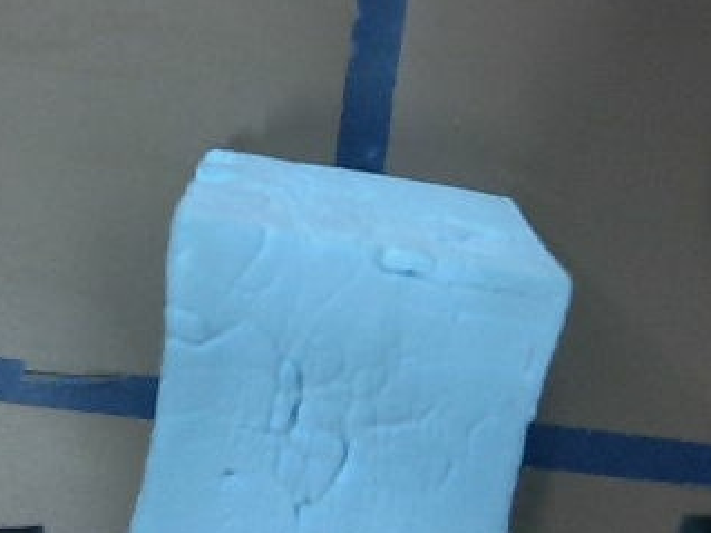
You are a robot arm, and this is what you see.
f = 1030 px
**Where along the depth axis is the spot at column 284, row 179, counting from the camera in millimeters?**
Its depth is about 181 millimetres.

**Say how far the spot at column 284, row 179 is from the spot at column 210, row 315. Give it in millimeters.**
About 37 millimetres, straight-line.

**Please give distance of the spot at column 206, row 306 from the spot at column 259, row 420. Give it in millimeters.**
Roughly 19 millimetres.

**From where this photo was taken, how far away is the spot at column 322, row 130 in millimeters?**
Around 205 millimetres.

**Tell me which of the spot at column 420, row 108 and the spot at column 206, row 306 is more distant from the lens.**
The spot at column 420, row 108, I'd say.

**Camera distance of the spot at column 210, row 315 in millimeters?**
I'd say 153 millimetres.

